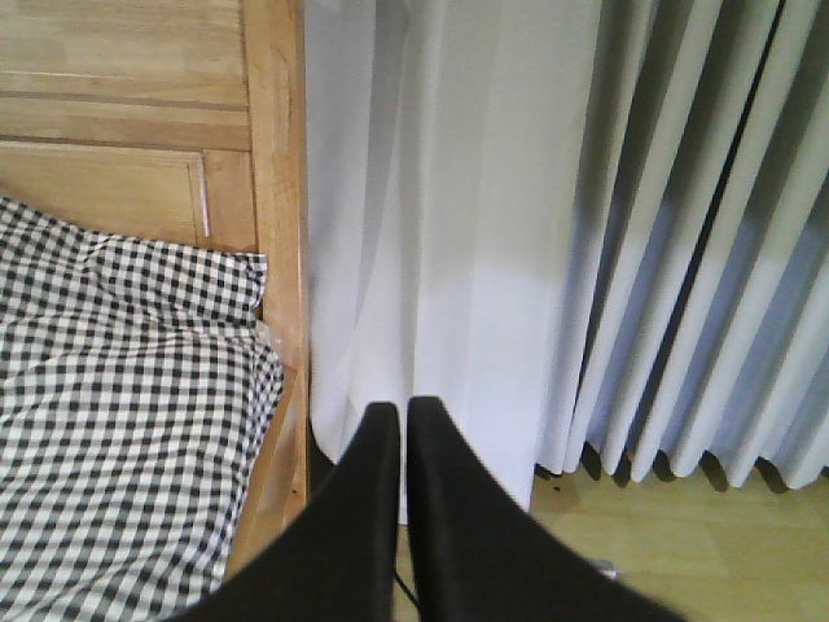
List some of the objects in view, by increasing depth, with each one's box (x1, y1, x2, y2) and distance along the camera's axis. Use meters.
1. black white checkered blanket: [0, 200, 282, 621]; 0.719 m
2. wooden bed frame: [0, 0, 308, 577]; 0.824 m
3. white curtain: [306, 0, 829, 505]; 0.968 m

